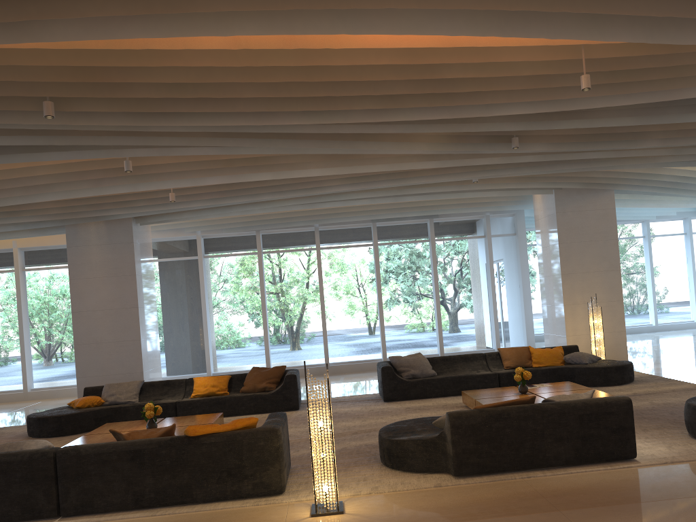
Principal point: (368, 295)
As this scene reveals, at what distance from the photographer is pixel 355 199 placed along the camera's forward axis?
11.5 m

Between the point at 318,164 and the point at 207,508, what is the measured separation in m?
5.18

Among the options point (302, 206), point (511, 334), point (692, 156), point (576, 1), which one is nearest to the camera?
point (576, 1)

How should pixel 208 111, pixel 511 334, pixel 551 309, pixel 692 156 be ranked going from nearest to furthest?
pixel 208 111 → pixel 692 156 → pixel 551 309 → pixel 511 334

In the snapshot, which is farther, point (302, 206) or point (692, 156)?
point (302, 206)

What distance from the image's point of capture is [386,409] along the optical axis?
29.3 feet

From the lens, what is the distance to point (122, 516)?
4972 mm

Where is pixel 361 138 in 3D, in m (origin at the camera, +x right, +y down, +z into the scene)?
(-0.08, -1.91, 7.35)

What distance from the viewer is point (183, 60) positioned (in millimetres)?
5352

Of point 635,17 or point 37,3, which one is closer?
point 37,3

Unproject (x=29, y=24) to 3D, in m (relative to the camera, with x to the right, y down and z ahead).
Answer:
(-2.24, -1.79, 3.99)

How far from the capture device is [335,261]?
14.5 metres

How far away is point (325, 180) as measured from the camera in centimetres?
992

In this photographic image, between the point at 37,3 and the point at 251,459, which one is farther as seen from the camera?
the point at 251,459

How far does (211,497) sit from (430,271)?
10.2 meters

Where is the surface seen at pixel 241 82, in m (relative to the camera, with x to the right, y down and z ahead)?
(-1.22, -2.04, 5.78)

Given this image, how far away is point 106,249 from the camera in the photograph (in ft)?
37.9

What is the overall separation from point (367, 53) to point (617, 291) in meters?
8.58

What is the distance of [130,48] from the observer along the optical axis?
512cm

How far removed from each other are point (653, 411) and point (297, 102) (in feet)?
18.1

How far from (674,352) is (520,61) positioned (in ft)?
31.3

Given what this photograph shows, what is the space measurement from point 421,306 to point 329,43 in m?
9.68

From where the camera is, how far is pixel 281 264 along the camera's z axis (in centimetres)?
1441
